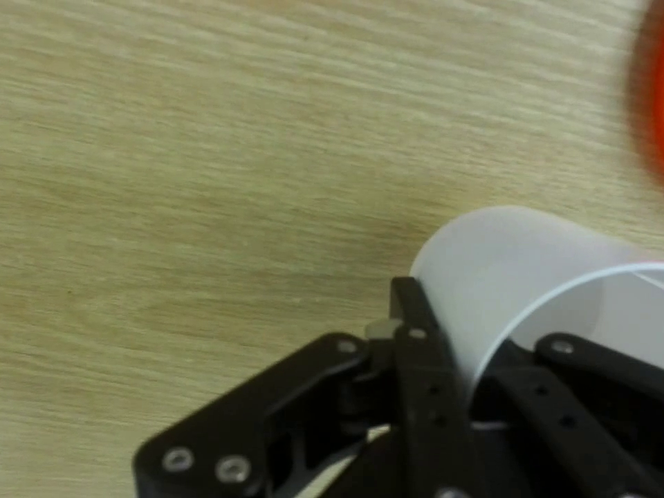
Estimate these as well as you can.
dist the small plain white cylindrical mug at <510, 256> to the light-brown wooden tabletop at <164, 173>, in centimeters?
12.6cm

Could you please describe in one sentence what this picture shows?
A black robotic gripper holds a white cup by its side above a light-brown wood-grain surface, with part of a red object visible at the right edge.

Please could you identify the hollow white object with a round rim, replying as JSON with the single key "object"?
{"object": "cup"}

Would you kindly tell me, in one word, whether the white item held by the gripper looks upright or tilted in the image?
Tilted

